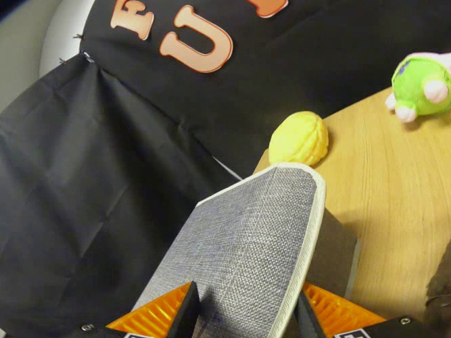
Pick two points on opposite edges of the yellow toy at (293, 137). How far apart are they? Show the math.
Actual size ≈ 13.2 cm
Edge pixels: (271, 136), (328, 139)
Size in pixels = sqrt((328 - 271)^2 + (139 - 136)^2) = 57 px
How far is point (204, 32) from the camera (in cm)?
58.4
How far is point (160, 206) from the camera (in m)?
0.914
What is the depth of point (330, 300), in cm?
10.8
